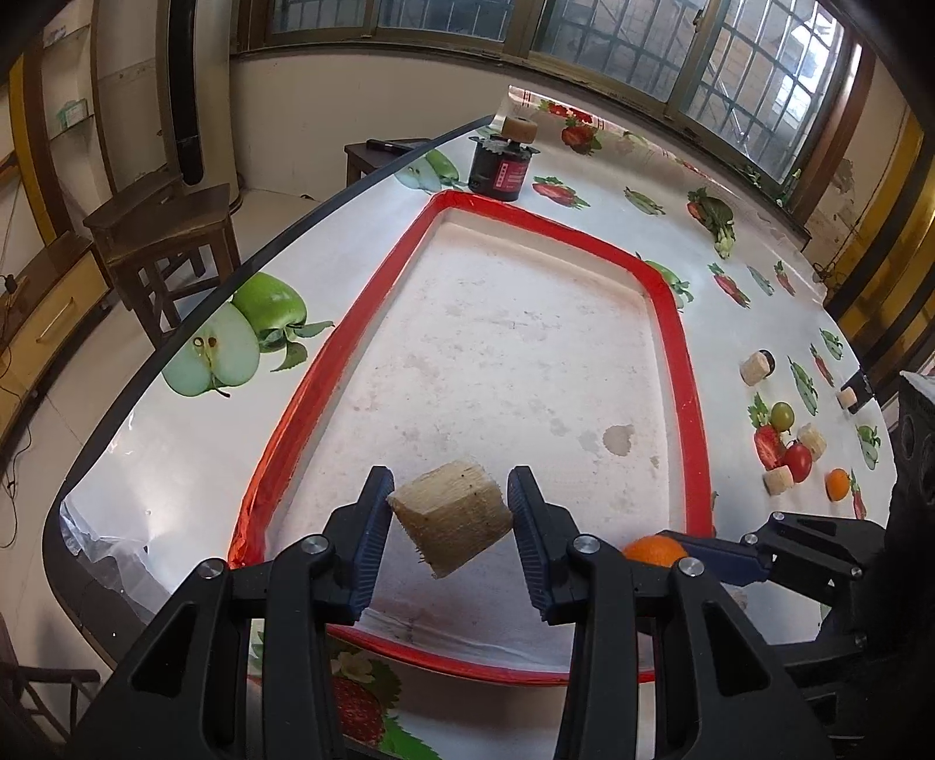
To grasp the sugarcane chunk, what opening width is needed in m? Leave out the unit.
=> 0.032
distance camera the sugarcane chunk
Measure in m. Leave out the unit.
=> 0.103
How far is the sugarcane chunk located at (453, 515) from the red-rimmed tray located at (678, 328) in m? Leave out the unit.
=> 0.226
